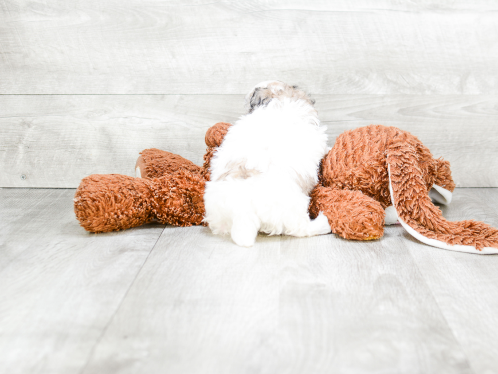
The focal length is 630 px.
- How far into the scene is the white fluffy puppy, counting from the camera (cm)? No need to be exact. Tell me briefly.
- The white fluffy puppy sits about 66 cm away.
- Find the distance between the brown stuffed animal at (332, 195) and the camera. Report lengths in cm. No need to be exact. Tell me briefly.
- About 70 cm.
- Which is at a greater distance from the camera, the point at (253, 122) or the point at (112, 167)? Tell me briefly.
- The point at (112, 167) is the more distant one.
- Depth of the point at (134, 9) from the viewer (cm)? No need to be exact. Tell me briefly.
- Maybe 81 cm.
